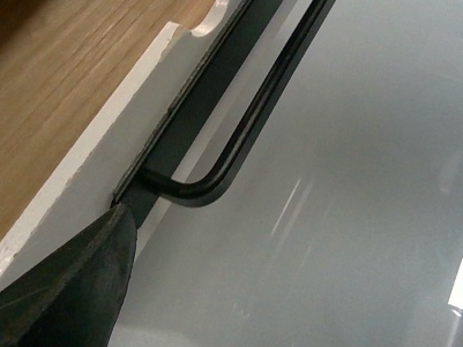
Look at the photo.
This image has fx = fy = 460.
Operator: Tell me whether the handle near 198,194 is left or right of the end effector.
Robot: My answer: left.
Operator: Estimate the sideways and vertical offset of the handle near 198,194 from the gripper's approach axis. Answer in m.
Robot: Move 0.038 m to the left and 0.044 m down.
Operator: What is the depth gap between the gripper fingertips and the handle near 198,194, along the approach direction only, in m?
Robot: About 0.066 m, forward only.
